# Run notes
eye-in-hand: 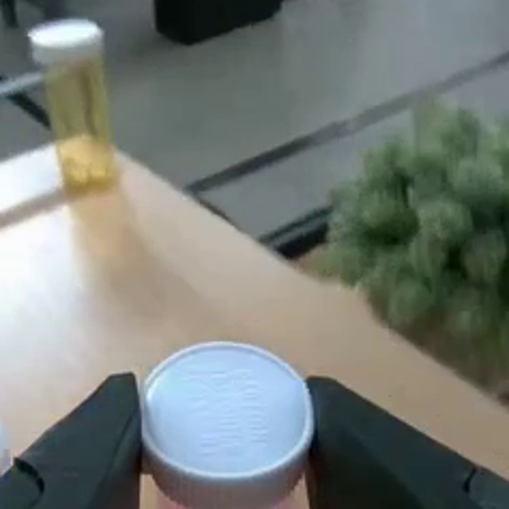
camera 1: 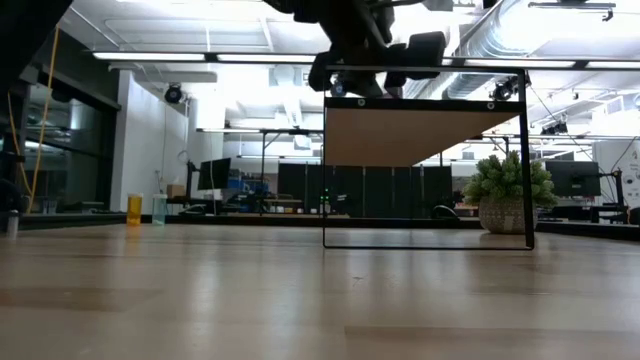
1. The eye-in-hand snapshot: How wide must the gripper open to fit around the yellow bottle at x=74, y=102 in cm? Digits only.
2.3
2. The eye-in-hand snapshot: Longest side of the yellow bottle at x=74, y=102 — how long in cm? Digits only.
6.6
